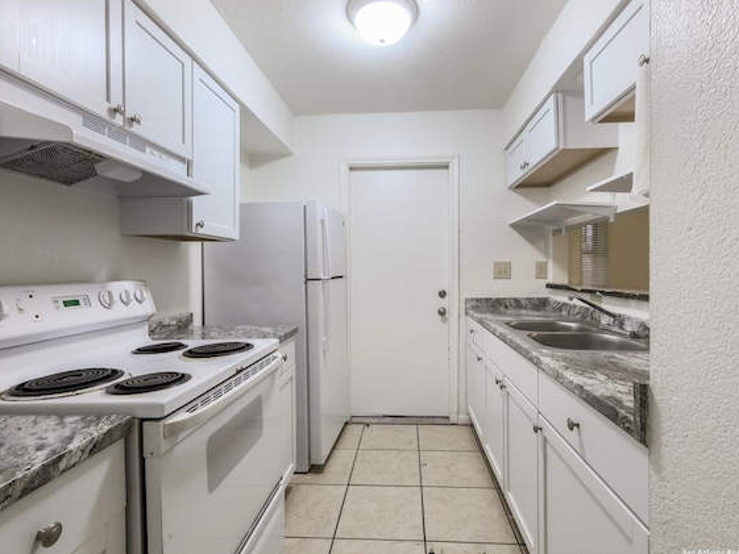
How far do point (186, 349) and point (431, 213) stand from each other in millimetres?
2029

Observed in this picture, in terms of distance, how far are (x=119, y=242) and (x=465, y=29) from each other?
75.6 inches

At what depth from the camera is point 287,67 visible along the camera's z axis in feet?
7.22

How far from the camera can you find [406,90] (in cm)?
246

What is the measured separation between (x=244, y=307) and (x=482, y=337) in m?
1.41

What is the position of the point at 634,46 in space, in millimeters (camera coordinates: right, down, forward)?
(880, -765, 1203)

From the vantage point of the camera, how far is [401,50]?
2.01 m

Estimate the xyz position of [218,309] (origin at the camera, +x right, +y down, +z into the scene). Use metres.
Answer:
(-0.88, 0.19, 2.14)

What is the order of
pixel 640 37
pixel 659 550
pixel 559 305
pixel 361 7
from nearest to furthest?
pixel 659 550 < pixel 640 37 < pixel 361 7 < pixel 559 305

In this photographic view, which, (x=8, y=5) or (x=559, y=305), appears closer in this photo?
(x=8, y=5)

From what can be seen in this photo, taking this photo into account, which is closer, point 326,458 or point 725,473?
point 725,473

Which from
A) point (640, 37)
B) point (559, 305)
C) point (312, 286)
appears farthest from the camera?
point (559, 305)

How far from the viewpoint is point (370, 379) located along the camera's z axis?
2892 mm

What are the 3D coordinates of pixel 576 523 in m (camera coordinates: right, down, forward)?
(0.57, 0.68, 1.00)

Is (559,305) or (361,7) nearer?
(361,7)

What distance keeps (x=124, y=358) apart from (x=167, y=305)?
662 millimetres

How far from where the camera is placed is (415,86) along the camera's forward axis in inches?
94.6

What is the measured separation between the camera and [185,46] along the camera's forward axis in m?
1.49

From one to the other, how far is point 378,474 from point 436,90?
2446 millimetres

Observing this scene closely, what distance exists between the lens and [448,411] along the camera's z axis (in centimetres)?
283

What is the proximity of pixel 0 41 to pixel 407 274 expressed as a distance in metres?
2.39

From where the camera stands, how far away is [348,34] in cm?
188

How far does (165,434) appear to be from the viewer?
0.80m
